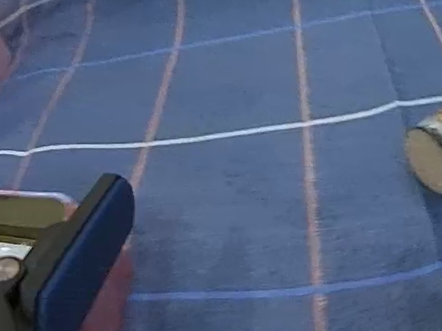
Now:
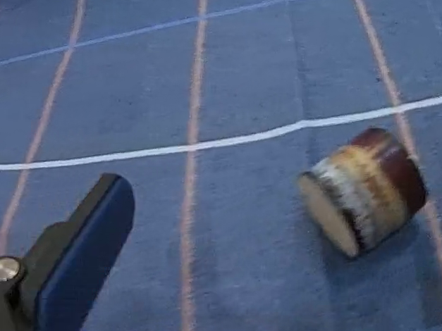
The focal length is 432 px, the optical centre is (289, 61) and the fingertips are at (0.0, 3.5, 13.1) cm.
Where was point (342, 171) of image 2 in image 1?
out of view
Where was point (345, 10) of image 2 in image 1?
[419, 21]
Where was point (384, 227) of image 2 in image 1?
out of view
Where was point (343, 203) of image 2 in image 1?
out of view
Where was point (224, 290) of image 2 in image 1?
[345, 228]
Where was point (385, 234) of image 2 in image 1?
out of view
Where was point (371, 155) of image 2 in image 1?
out of view
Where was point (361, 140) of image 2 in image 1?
out of view
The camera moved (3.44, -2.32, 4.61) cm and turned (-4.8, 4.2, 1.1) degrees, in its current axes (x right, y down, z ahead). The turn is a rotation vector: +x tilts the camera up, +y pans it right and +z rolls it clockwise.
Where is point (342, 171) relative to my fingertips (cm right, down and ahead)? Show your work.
Match in image 1: out of view, so can't triangulate
Depth by eye ~ 12.6 cm
Right of the camera = (x - centre x) * depth / focal length = (342 - 289) * 12.6 / 432 = 1.5 cm
Down from the camera = (y - centre y) * depth / focal length = (171 - 61) * 12.6 / 432 = 3.2 cm
Offset = (right, down, depth) - fingertips = (1.5, 3.2, 12.6) - (0.0, 3.5, 13.1) = (1.5, -0.3, -0.5) cm
Between the fingers? yes
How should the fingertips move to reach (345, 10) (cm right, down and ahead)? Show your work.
Match in image 1: (419, 21)
Lens distortion: too large to triangulate
Depth by eye ~ 23.1 cm
Right of the camera = (x - centre x) * depth / focal length = (345 - 289) * 23.1 / 432 = 3.0 cm
Down from the camera = (y - centre y) * depth / focal length = (10 - 61) * 23.1 / 432 = -2.7 cm
Offset = (right, down, depth) - fingertips = (3.0, -2.7, 23.1) - (0.0, 3.5, 13.1) = (3.0, -6.2, 10.0) cm
Between the fingers? no
